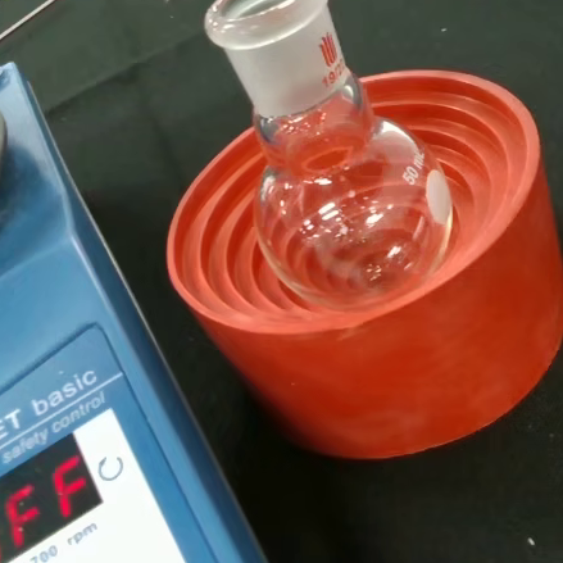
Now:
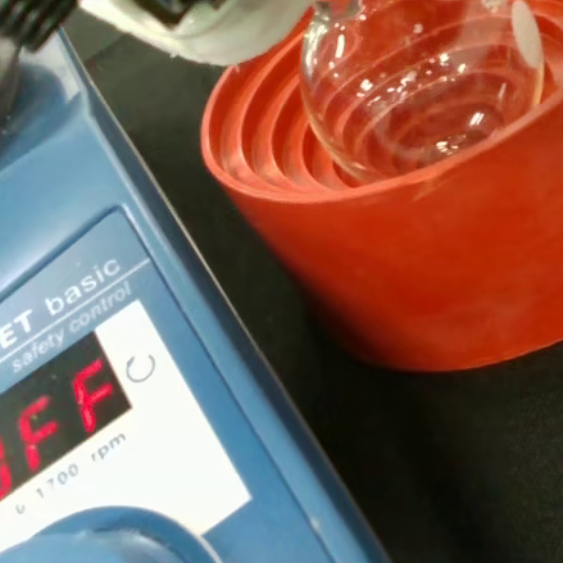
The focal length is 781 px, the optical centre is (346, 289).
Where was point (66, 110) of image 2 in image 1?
[49, 215]
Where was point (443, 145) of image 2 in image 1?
[367, 270]
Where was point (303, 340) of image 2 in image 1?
[242, 418]
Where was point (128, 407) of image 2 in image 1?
[100, 501]
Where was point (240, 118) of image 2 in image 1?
[200, 235]
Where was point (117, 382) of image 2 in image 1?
[91, 479]
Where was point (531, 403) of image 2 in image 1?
[424, 494]
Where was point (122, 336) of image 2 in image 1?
[96, 439]
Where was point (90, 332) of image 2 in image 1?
[69, 434]
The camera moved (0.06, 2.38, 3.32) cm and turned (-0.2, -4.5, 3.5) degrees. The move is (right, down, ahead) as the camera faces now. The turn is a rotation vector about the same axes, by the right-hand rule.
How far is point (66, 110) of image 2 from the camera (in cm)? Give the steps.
Match in image 1: (49, 215)
Lens distortion: small
Corrected for the turn = (49, 215) rotated by (0.2, 4.5, -3.5) degrees = (113, 230)
Parallax in y = 230 - 110 = 120 px
Pixels from centre = 230 - 289 = -59 px
Depth = (focal length * move down - pixels from centre * move ahead) / parallax = (781 * 2.38 - (-59) * 3.32) / 120 = (1858.78 - (-195.88)) / 120 = 2054.66 / 120 = 17.1 cm
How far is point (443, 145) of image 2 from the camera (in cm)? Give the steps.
Match in image 1: (367, 270)
Lens distortion: small
Corrected for the turn = (367, 270) rotated by (0.2, 4.5, -3.5) degrees = (427, 264)
Parallax in y = 264 - 145 = 119 px
Pixels from centre = 264 - 289 = -25 px
Depth = (focal length * move down - pixels from centre * move ahead) / parallax = (781 * 2.38 - (-25) * 3.32) / 119 = (1858.78 - (-83)) / 119 = 1941.78 / 119 = 16.3 cm
